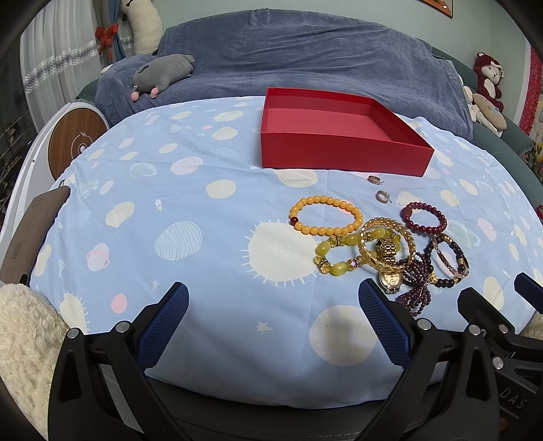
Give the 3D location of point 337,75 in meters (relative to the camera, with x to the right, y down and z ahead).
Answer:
(0.378, -0.828, 0.941)

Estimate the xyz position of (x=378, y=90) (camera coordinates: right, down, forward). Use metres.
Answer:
(0.563, -0.689, 0.837)

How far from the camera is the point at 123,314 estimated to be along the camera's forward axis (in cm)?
12.8

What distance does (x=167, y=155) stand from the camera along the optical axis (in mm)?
289

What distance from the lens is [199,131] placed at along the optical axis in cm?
34.4

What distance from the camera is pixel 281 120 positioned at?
357 mm

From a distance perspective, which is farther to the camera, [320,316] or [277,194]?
[277,194]

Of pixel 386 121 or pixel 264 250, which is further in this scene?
pixel 386 121

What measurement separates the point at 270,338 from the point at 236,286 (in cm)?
4.8

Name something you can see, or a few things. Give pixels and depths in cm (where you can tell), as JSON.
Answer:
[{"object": "yellow-green bead bracelet", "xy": [334, 266]}, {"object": "blue-grey blanket", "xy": [305, 58], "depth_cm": 96.8}, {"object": "dark red bead bracelet", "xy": [424, 226]}, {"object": "orange bead bracelet", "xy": [325, 231]}, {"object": "empty red box", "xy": [342, 158], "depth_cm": 23.8}, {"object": "grey plush", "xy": [163, 75], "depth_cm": 82.0}]

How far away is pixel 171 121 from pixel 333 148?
371 mm

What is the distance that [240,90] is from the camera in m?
0.818

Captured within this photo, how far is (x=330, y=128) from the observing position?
34.4 cm

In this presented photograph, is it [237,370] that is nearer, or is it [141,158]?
[237,370]

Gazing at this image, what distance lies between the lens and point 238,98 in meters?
0.487

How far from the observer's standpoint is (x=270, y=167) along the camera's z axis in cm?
25.2

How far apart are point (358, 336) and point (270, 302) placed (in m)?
0.070

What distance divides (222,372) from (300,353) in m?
0.054
